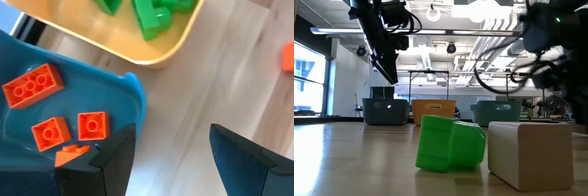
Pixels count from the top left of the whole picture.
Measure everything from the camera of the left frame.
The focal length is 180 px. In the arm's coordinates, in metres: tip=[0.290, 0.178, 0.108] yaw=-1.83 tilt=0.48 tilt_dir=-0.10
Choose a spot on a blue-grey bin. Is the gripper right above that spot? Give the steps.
Blue-grey bin: pixel (63, 83)
Going straight down, the gripper lands at: (175, 128)
Offset right in the image ≈ -0.149 m
Offset up in the image ≈ 0.060 m
Image right, in the arm's axes = (cos(yaw), sin(yaw)) = (cos(-1.83), sin(-1.83)) = (-0.256, -0.967)
Image up, in the arm's axes = (-sin(yaw), cos(yaw)) = (0.967, -0.256)
Move = offset right × image right + offset up × image up = -0.149 × (-0.256, -0.967) + 0.060 × (0.967, -0.256) = (0.096, 0.129) m
Target = tip + move = (0.290, 0.178) + (0.096, 0.129) = (0.386, 0.307) m
Length of the move = √(0.096² + 0.129²) = 0.161 m
Lined up (within 0.02 m)? 0.161 ≥ 0.02, so no
